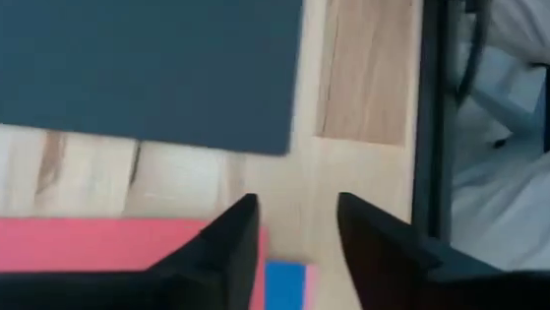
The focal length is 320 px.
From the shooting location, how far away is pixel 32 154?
152 millimetres

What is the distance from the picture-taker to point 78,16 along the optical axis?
16.2cm

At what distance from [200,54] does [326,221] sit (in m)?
0.11

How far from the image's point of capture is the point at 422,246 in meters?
0.07

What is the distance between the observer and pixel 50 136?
15.3 cm

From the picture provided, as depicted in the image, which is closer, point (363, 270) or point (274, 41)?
point (363, 270)

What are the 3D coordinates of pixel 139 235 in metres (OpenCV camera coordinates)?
(-0.065, 0.038, 0.150)

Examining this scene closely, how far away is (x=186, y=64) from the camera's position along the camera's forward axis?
6.40 inches

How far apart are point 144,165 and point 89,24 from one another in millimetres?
79

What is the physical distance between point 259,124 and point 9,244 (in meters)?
0.13

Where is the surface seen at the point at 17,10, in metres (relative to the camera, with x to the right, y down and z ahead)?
(-0.132, -0.074, 0.160)

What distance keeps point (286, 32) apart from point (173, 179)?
0.10 metres

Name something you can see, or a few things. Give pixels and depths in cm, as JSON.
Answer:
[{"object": "red sheet", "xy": [85, 256], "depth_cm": 14.8}]

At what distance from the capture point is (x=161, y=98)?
6.28 inches

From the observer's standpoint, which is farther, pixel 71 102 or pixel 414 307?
pixel 71 102

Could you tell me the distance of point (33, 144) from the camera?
0.15 meters

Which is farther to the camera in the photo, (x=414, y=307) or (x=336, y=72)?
(x=336, y=72)

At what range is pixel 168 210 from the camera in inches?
6.04
